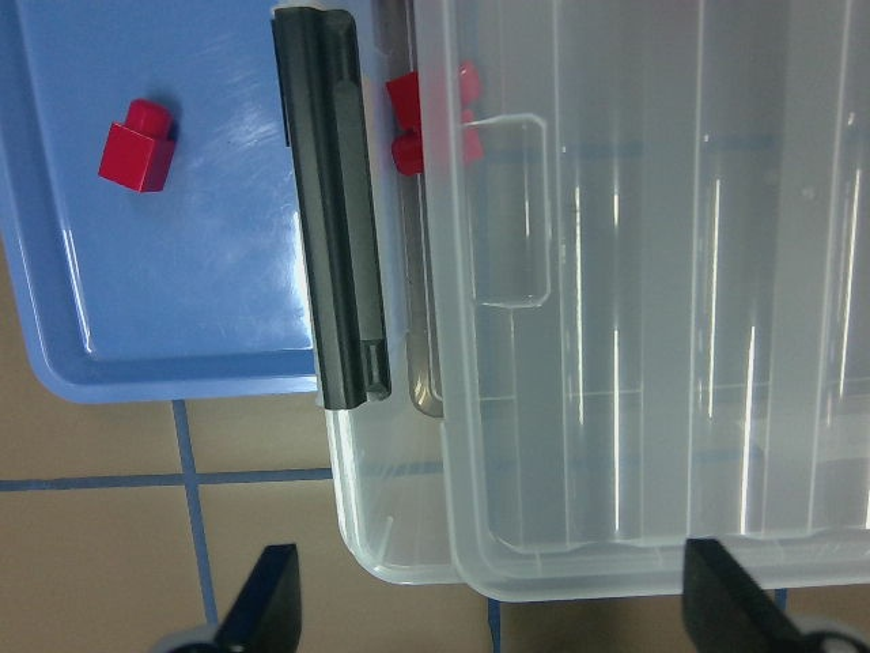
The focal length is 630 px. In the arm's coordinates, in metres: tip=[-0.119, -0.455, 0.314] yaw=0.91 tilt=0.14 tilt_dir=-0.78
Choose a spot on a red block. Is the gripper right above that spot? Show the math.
Red block: at (137, 153)
Where the gripper would land: (461, 303)
Offset right in the image ~ -0.214 m
Offset up in the image ~ 0.110 m
Image right, in the arm's axes = (cos(yaw), sin(yaw)) = (cos(0.91), sin(0.91)) = (0.614, 0.790)
Image up, in the arm's axes = (-sin(yaw), cos(yaw)) = (-0.790, 0.614)
Move = offset right * image right + offset up * image up = -0.214 * (0.614, 0.790) + 0.110 * (-0.790, 0.614) = (-0.218, -0.102) m
New position = tip + move = (-0.119, -0.455) + (-0.218, -0.102) = (-0.337, -0.557) m
Length of the move = sqrt((-0.218)**2 + (-0.102)**2) = 0.241 m
Lined up (within 0.02 m)? 0.241 >= 0.02, so no
